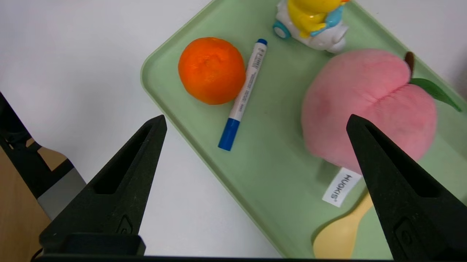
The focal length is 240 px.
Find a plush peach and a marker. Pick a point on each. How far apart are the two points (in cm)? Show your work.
Plush peach: pixel (368, 109), depth ≈ 20.3 cm
Marker: pixel (244, 95), depth ≈ 28.5 cm
Difference in the image plane ≈ 10.7 cm
Depth difference = 28.5 - 20.3 = 8.2 cm
Straight-line distance = sqrt(difference in the image plane^2 + depth difference^2) = sqrt(10.7^2 + 8.2^2) = 13.5 cm
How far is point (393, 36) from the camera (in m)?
0.28
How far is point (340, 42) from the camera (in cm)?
27.1
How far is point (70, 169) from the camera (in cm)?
42.9
